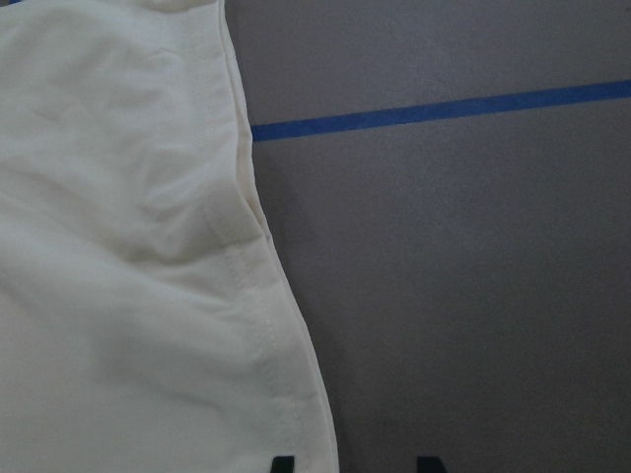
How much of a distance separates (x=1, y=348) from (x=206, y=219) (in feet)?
0.339

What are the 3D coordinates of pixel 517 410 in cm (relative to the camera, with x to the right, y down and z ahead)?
(8.0, 7.0, 18.2)

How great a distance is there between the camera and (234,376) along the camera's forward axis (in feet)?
0.629

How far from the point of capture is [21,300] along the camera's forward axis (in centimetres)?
20.5

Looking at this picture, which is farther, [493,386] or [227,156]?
[227,156]

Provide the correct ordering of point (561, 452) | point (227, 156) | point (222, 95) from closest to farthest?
point (561, 452)
point (227, 156)
point (222, 95)

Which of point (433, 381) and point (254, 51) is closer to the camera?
point (433, 381)

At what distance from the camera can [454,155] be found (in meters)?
0.226

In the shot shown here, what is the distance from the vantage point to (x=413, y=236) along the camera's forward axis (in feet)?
0.697

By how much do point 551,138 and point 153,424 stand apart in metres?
0.225

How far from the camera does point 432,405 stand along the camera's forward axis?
0.607 feet

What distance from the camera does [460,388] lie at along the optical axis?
0.186 m

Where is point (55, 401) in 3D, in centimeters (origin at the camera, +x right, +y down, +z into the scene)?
(-10.8, 6.9, 18.9)

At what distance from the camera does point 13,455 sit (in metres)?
0.182

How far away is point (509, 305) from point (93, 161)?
8.52 inches

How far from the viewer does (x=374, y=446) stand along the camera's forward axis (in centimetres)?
18.1

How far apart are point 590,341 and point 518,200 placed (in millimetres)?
68

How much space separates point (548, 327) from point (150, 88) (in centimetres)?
23.4

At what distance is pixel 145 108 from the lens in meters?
0.249

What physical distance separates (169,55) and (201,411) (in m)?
0.196

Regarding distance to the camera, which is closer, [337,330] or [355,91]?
[337,330]

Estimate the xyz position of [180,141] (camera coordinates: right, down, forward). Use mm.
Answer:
(-70, -48, 235)

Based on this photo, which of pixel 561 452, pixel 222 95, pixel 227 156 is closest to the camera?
pixel 561 452
